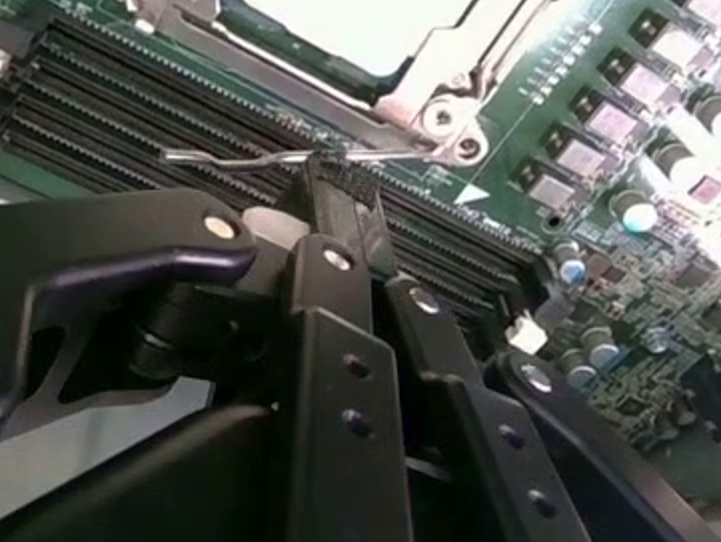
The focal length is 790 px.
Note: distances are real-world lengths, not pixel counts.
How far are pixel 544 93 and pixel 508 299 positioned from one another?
2.11 inches

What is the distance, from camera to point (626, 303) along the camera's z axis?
22.4 centimetres

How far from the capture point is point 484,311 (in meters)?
0.216

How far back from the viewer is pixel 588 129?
18.6 centimetres

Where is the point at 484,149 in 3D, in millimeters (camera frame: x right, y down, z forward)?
(29, -29, 191)

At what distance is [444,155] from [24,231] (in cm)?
12.0

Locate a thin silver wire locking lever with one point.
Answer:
[236, 163]

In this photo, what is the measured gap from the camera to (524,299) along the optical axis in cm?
20.5

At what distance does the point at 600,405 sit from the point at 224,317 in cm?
16.6

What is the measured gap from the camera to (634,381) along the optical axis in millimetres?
241

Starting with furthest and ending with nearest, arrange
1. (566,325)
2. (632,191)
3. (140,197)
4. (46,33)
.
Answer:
(566,325), (632,191), (46,33), (140,197)

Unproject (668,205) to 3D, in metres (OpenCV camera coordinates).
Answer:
(0.076, -0.017, 0.206)

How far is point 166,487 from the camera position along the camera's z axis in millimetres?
74

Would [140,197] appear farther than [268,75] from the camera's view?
No

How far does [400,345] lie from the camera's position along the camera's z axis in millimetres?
118

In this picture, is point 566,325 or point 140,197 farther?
point 566,325

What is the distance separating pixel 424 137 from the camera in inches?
7.33

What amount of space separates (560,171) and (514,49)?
0.114 ft
